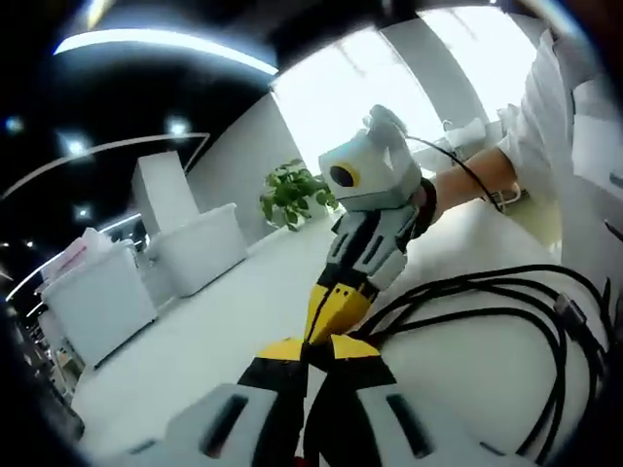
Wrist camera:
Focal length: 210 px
Q: Tell me how far into the scene the potted plant at x=292, y=195 sits, measured from the camera. I need it in m.
A: 0.9
Q: Which is the more distant of the white table at x=224, y=341 and the spot at x=157, y=155?
A: spot at x=157, y=155
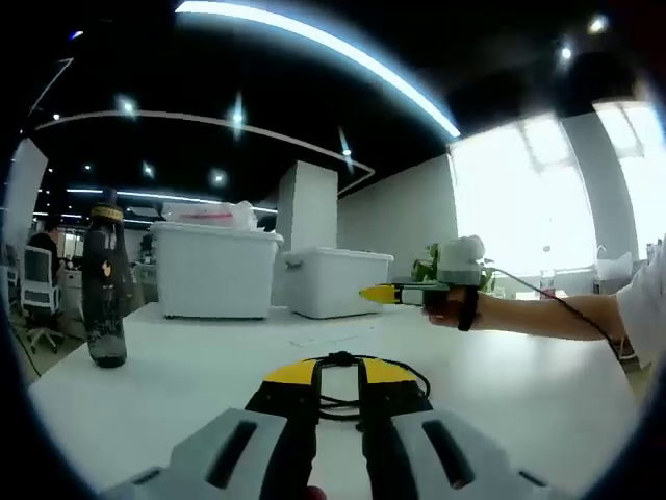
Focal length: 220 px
Q: Tell me how far into the scene the spot at x=314, y=215 sits, measured from the camera. I need it in m.
A: 3.1
Q: Which is the more distant of the spot at x=186, y=259 and the spot at x=450, y=378?
A: spot at x=186, y=259
